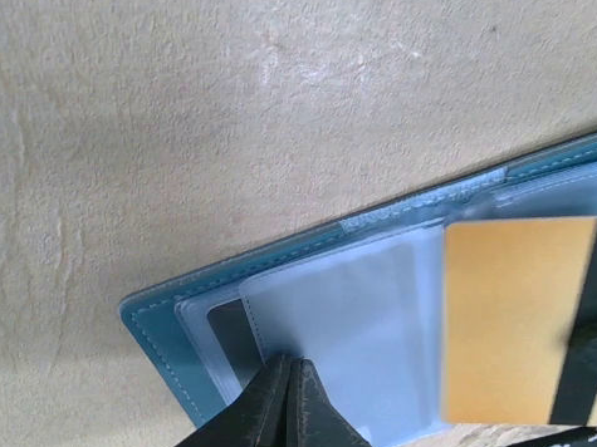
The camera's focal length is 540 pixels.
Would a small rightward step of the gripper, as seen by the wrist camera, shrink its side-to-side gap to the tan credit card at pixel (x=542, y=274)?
Yes.
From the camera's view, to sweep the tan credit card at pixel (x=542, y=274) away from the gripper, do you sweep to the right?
Yes.
